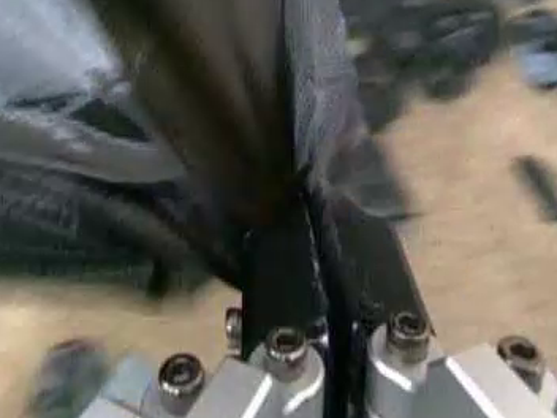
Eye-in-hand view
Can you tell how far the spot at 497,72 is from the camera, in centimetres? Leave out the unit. 49.7
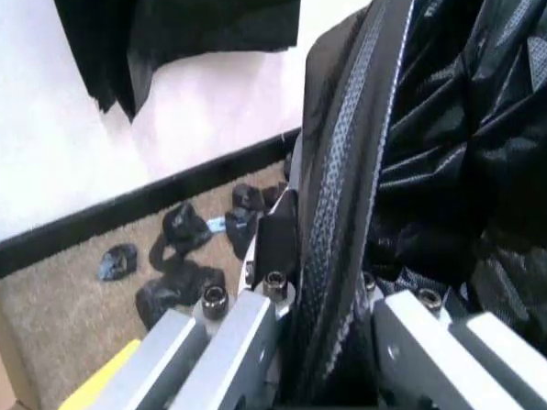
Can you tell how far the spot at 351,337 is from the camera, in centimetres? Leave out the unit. 8.3
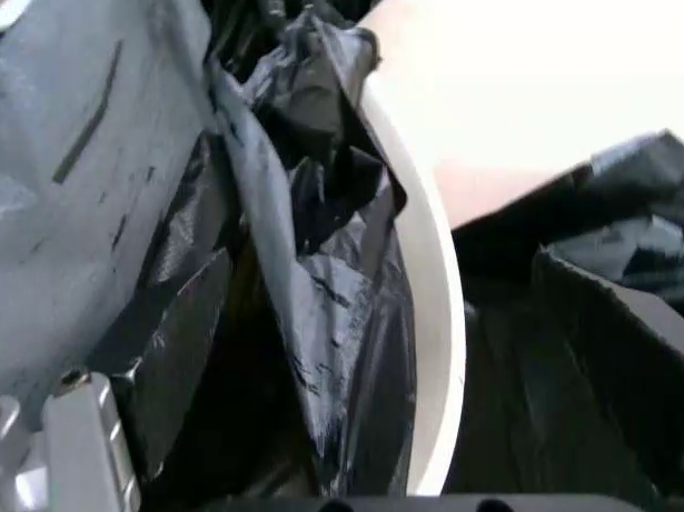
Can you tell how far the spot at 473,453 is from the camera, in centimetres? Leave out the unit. 40.3
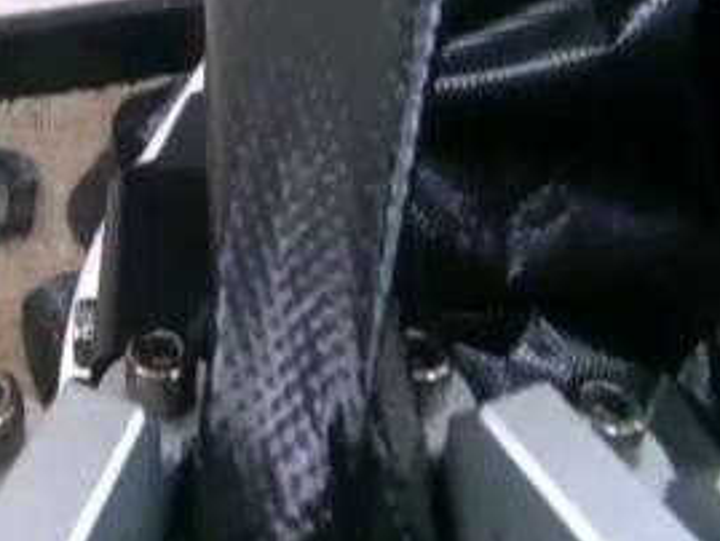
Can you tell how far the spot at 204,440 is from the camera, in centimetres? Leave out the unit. 9.0
